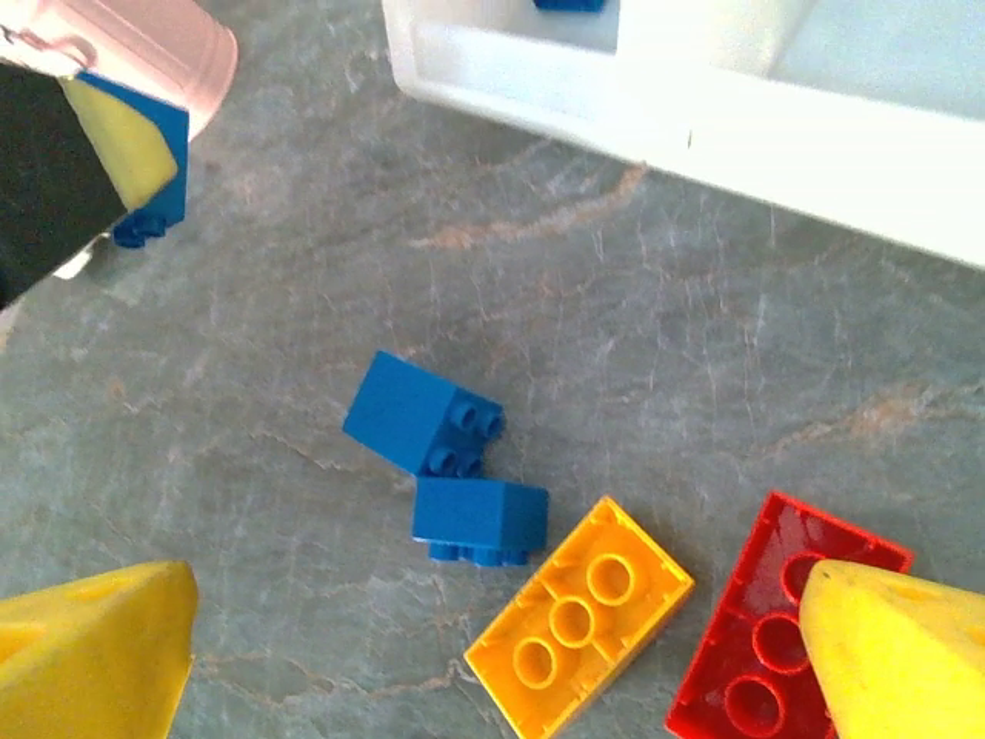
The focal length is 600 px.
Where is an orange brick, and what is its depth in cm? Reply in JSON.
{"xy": [577, 618], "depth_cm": 16.8}
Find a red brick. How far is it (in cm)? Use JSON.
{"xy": [777, 618], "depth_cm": 14.1}
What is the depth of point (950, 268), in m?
0.161
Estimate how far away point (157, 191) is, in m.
0.181
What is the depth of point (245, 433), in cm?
28.3
